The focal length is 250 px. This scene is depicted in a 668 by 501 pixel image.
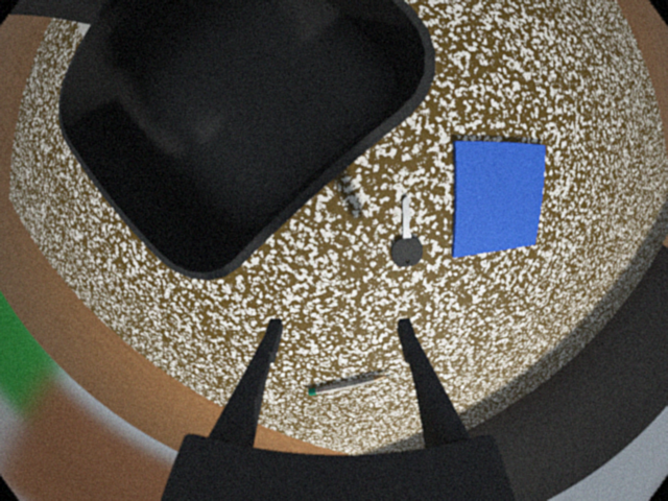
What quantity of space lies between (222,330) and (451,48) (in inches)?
12.65

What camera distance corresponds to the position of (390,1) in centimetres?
6.9

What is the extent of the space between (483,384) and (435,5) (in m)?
0.441

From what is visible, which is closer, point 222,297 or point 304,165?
point 304,165

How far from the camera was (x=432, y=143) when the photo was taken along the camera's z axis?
155 mm

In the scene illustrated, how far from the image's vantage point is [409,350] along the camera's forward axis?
0.125 meters

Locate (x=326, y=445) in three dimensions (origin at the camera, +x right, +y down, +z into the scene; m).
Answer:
(-0.015, 0.367, 0.372)

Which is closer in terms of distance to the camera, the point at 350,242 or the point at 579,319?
the point at 350,242

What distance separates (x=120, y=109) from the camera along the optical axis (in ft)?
0.434

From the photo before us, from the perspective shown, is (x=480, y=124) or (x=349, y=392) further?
(x=349, y=392)

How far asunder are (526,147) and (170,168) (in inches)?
11.09

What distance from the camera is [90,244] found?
0.631 ft

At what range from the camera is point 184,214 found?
15.9 cm

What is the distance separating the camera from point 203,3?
101mm

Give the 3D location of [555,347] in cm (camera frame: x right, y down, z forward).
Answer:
(35.0, 15.2, 26.3)

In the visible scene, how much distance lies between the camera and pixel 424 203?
0.174 m

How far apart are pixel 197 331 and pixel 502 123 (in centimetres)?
34.8
